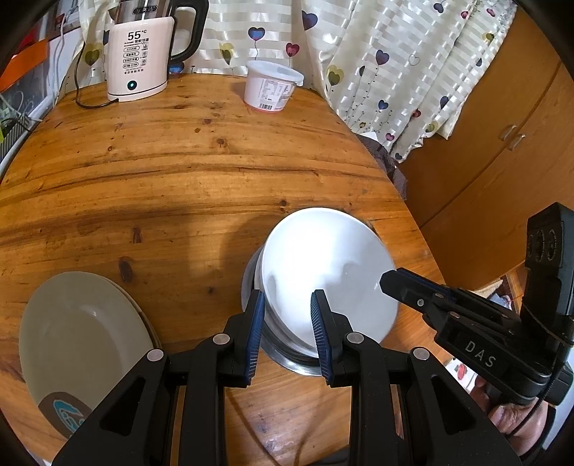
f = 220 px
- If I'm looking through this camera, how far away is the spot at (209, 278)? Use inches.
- Around 7.6 in.
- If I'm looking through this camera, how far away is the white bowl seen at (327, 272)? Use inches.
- Around 6.7 in.
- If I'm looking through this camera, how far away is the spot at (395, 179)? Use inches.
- Around 29.0 in.
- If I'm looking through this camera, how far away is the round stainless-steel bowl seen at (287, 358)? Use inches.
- Around 5.3 in.
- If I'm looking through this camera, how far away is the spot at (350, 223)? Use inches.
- Around 6.8 in.
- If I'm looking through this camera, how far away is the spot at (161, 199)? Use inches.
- Around 8.5 in.
